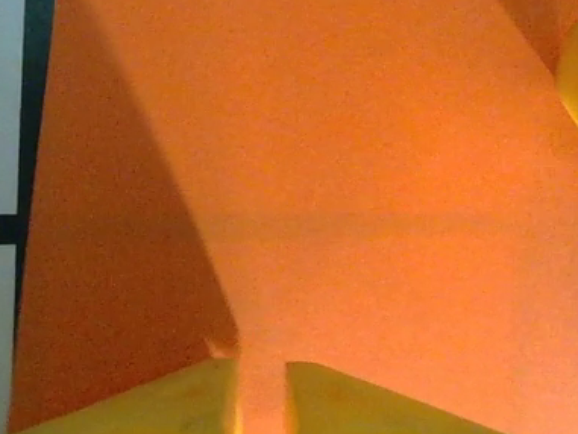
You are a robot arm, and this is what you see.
I'm wondering how far the spot at (134, 105) is from the spot at (238, 78). Use cm.
1.8 cm

From the camera, how far is the spot at (549, 46) in cm?
Roughly 12.9 cm.

depth from camera for the spot at (422, 15)
Use cm.
Around 11.3 cm.

